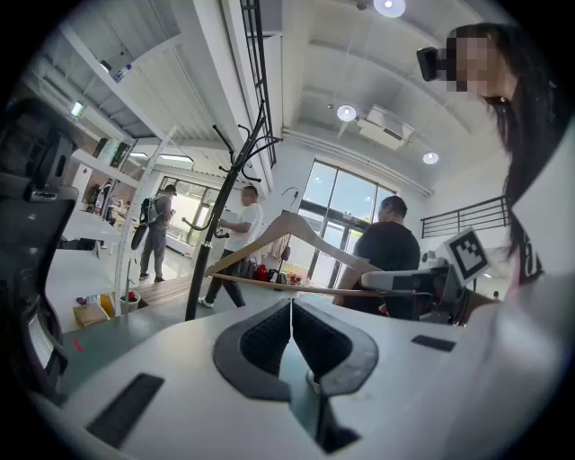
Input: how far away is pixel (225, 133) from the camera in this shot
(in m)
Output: around 2.08 m
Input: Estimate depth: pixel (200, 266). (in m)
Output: around 0.56 m
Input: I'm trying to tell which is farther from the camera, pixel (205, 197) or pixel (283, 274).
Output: pixel (205, 197)
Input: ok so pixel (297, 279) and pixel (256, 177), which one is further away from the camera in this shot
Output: pixel (297, 279)
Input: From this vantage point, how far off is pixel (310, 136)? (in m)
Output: around 4.01 m
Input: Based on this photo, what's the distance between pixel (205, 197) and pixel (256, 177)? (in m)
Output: around 2.60 m
